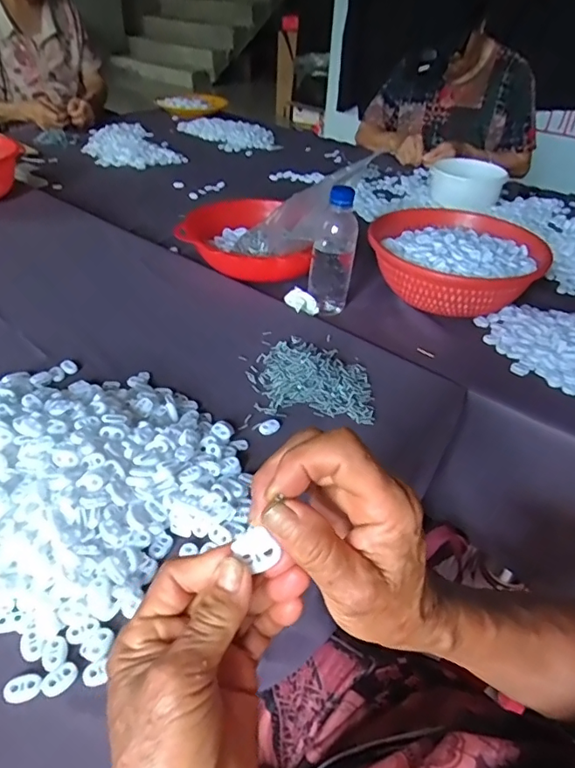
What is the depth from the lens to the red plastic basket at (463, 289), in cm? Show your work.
Opposite edges: (368, 241), (552, 264)
True size parallel to the image plane ≈ 28.6 cm
Size in the image = sqrt((552 - 368)^2 + (264 - 241)^2) = 185 px
Focal length ≈ 530 px
Depth = focal length * true size / size in the image = 530 * 28.6 / 185 = 81.9 cm
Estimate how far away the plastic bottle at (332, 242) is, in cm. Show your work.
Opposite edges: (344, 185), (322, 315)
True size parallel to the image plane ≈ 18.6 cm
Size in the image = sqrt((344 - 322)^2 + (315 - 185)^2) = 132 px
Depth = focal length * true size / size in the image = 530 * 18.6 / 132 = 74.7 cm
